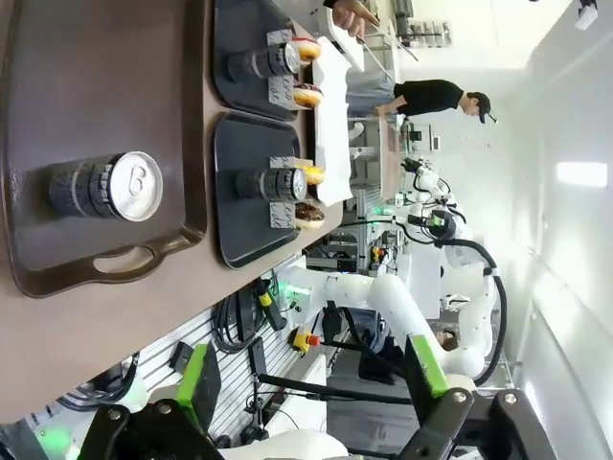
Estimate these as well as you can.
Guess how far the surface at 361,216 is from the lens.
304.1 centimeters

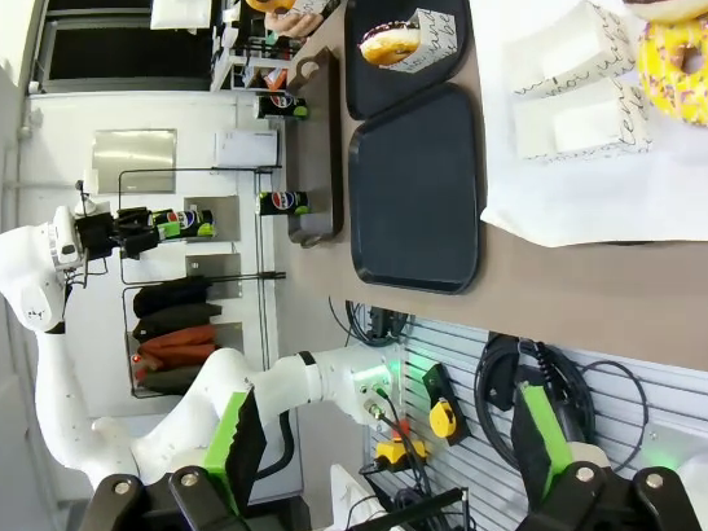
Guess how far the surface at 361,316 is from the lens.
110.5 centimeters

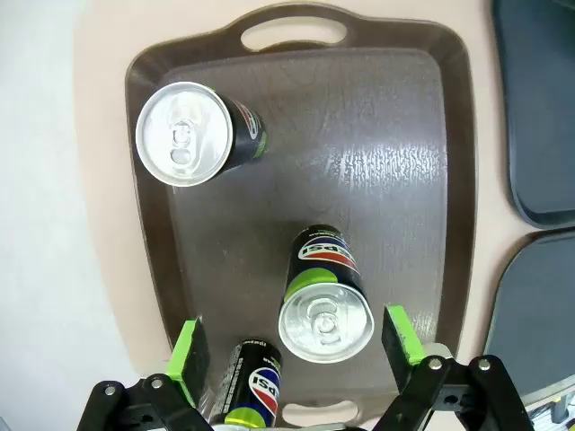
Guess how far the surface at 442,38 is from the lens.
21.7 centimeters

